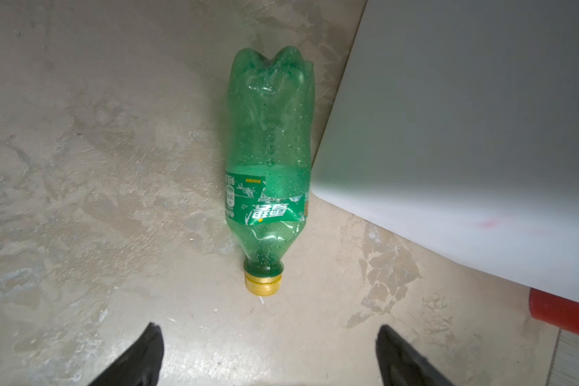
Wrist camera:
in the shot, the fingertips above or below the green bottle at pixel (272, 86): below
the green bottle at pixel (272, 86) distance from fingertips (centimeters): 12.5
